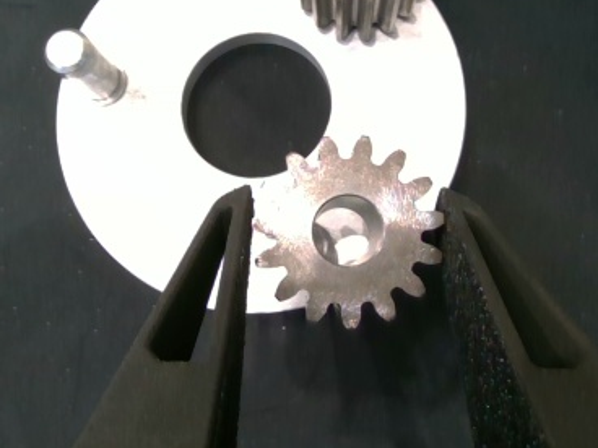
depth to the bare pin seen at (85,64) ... 15.8 cm
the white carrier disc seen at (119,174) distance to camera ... 17.7 cm
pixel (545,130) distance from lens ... 17.9 cm
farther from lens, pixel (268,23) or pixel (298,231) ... Pixel (268,23)
